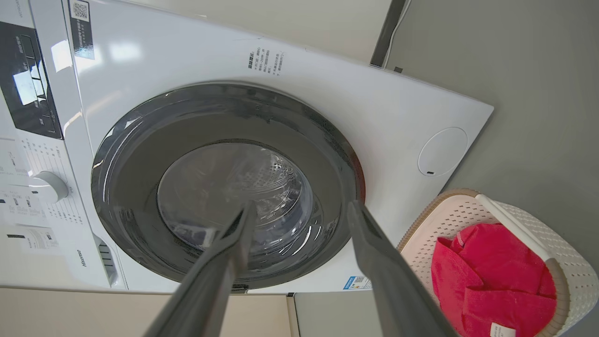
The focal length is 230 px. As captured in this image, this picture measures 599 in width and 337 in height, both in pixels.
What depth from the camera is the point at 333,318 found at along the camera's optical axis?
43.90 inches

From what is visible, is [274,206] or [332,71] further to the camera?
[274,206]

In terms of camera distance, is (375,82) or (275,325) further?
(275,325)

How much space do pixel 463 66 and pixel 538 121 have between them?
10.32 inches

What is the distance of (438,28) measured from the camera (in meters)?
0.68

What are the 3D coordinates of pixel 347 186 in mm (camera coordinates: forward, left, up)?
(446, -94, 1)

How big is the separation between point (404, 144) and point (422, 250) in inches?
9.46

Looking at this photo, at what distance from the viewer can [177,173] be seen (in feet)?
1.42

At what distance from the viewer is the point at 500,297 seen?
35.2 cm

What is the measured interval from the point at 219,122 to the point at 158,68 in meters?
0.11

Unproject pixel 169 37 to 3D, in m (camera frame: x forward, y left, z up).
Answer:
(0.307, 0.177, 0.205)

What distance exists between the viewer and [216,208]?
52.8 centimetres

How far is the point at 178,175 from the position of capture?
1.433 feet

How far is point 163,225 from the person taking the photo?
18.48 inches

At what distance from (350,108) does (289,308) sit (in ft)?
5.57

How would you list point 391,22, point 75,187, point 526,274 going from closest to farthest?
point 526,274 < point 75,187 < point 391,22

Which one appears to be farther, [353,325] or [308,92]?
[353,325]

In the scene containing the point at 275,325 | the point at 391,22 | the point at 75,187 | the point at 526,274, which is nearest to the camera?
the point at 526,274

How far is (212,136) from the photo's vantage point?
0.36 meters

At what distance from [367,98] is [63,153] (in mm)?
543

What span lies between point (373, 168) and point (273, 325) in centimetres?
156.9

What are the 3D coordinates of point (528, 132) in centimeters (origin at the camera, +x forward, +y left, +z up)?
(41.5, -43.5, 10.2)

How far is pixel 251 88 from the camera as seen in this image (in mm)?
320
